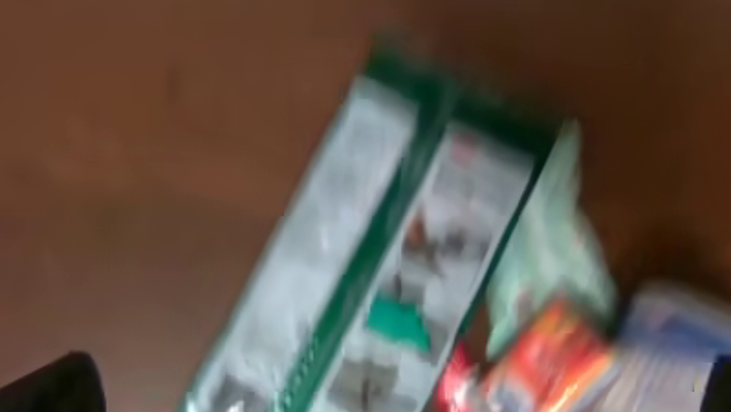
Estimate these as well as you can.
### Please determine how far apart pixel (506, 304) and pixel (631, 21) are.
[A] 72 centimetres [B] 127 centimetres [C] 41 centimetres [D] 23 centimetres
[D] 23 centimetres

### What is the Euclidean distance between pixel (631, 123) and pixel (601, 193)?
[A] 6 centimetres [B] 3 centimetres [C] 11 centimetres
[A] 6 centimetres

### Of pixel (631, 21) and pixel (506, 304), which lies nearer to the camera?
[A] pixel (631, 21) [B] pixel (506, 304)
[B] pixel (506, 304)

